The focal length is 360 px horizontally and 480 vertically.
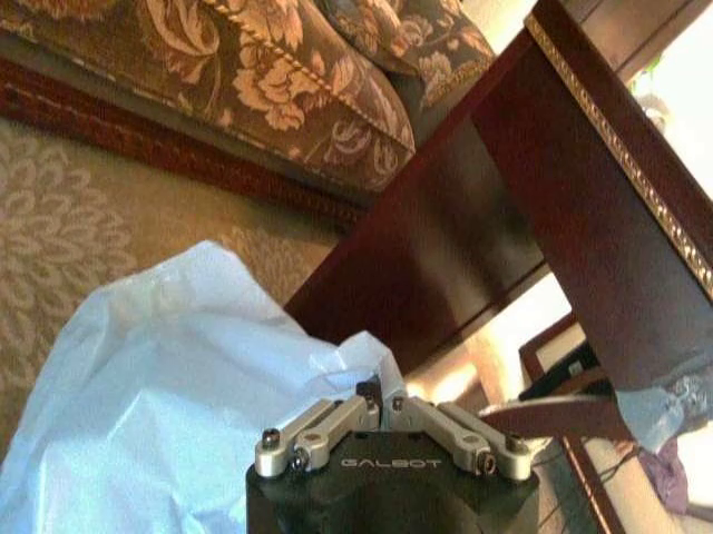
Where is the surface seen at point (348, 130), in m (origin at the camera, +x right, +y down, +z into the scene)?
(-0.033, -0.273, 0.943)

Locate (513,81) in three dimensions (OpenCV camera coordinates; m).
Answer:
(0.234, -0.218, 0.555)

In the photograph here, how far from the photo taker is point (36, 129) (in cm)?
76.6

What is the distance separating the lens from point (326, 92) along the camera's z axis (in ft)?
2.785

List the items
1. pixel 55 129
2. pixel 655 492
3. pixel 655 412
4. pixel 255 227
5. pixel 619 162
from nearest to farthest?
pixel 655 412, pixel 619 162, pixel 55 129, pixel 255 227, pixel 655 492

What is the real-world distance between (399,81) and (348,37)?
0.237 m

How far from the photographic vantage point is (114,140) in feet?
2.506

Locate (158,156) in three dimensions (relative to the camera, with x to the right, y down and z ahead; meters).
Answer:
(-0.467, -0.198, 0.835)

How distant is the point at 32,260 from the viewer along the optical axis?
0.663 meters

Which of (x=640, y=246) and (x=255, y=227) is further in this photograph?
(x=255, y=227)

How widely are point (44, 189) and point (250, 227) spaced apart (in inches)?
18.87

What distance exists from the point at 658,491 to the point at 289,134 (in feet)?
7.690

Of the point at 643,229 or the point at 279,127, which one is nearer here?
the point at 643,229

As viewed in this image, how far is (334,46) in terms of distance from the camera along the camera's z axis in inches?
35.06

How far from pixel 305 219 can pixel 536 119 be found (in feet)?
3.044

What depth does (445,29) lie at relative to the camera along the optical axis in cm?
127.1

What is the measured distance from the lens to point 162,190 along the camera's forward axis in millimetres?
927

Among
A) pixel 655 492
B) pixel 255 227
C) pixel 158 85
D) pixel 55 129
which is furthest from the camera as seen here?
pixel 655 492

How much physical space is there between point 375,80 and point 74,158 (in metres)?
0.757

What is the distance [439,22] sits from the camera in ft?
4.230

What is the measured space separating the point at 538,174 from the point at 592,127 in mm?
77

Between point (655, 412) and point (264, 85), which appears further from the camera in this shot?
point (264, 85)

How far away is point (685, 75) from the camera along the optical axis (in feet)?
7.601
